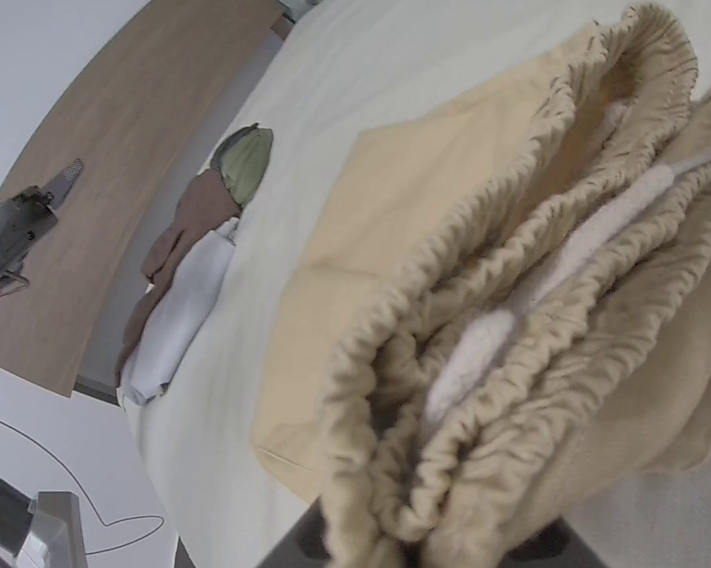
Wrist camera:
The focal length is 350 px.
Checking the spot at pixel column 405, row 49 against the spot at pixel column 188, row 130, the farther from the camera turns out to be the spot at pixel column 188, row 130.
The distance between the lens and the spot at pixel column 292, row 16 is 115.6 cm.
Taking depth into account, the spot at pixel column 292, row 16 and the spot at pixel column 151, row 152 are 77.5 cm apart.
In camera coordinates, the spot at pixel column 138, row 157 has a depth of 90.9 cm.
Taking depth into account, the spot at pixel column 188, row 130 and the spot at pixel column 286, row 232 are 87.4 cm apart.
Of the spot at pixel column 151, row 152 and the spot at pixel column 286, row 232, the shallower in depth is the spot at pixel column 286, row 232.
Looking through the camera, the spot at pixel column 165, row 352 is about 46.6 cm away.
